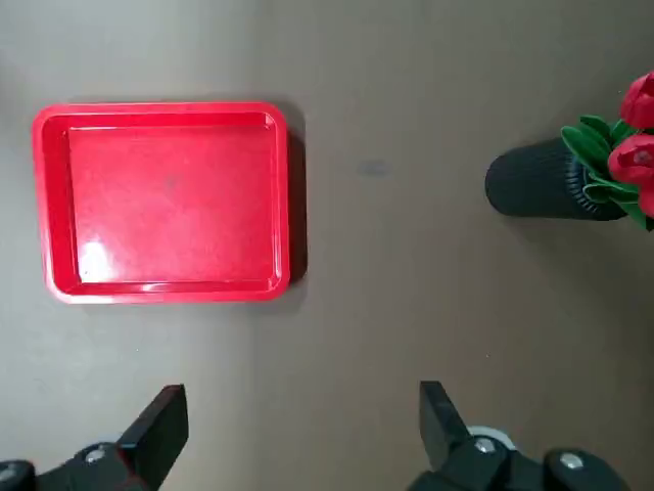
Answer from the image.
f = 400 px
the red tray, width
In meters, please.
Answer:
0.333 m
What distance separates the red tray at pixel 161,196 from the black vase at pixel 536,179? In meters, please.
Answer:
0.478 m
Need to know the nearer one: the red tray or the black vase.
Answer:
the black vase
